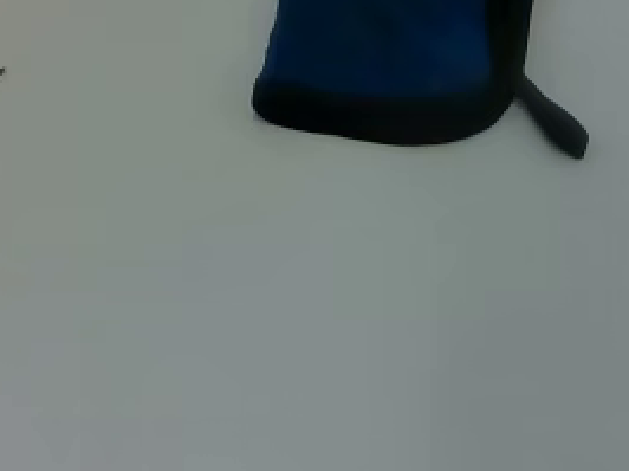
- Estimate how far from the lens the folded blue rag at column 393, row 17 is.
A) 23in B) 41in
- A
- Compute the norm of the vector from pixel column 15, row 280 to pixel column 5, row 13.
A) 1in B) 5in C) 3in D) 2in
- B
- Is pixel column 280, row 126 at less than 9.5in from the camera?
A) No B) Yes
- A
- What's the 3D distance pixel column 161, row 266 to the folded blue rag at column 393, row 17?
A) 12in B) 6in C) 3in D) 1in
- B
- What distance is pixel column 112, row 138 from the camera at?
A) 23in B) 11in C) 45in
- A
